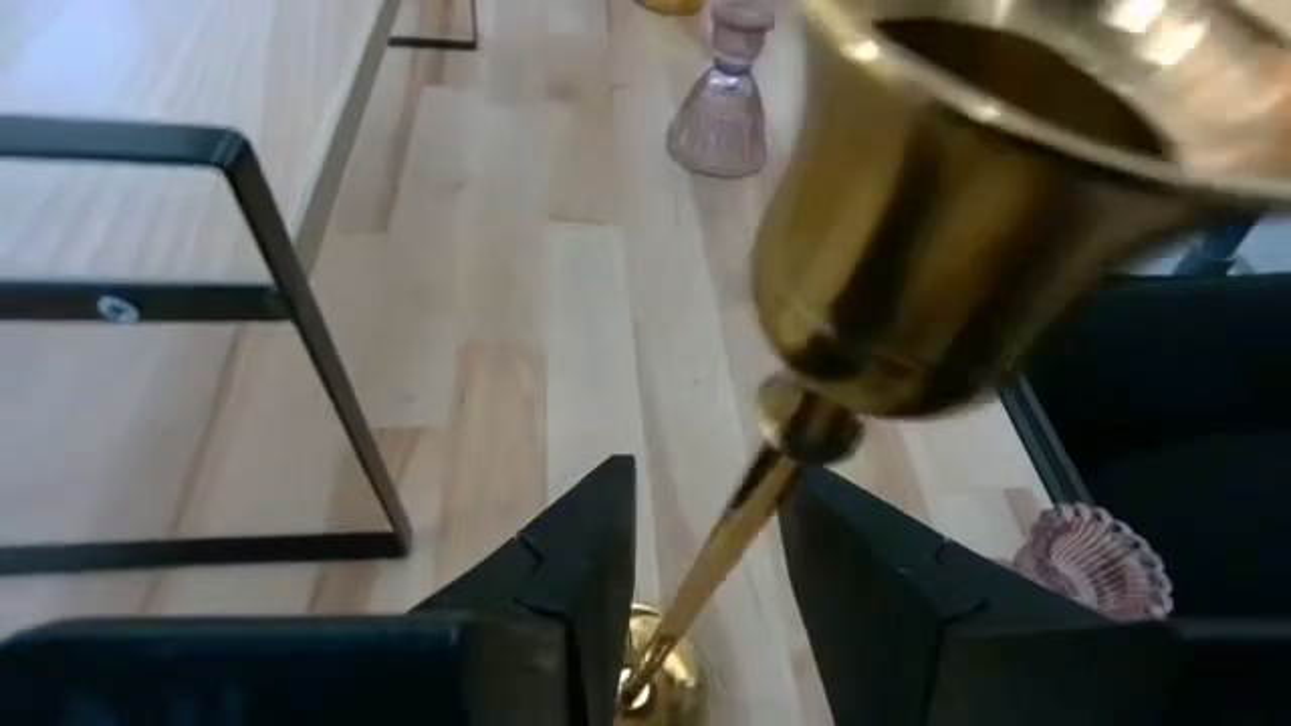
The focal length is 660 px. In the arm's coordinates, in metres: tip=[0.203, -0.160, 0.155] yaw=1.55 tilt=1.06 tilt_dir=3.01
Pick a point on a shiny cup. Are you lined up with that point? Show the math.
Shiny cup: pixel (959, 192)
Where the gripper would land if lowered straight down: (590, 708)
Error right in the picture: about 0.000 m
Error up in the picture: about -0.014 m, ignoring height (the point only appears above the landing spot because of the viewpoint)
Picture right, in the arm's axes = (cos(yaw), sin(yaw)) = (cos(1.55), sin(1.55)) = (0.021, 1.000)
Picture up, in the arm's axes = (-sin(yaw), cos(yaw)) = (-1.000, 0.021)
Move = error right * picture right + error up * picture up = 0.000 * (0.021, 1.000) + (-0.014) * (-1.000, 0.021) = (0.014, 0.000) m
Goal = tip + move = (0.203, -0.160) + (0.014, 0.000) = (0.217, -0.160) m
Length of the move = sqrt(0.014^2 + 0.000^2) = 0.014 m
Lined up (within 0.02 m)? 0.014 < 0.02, so yes
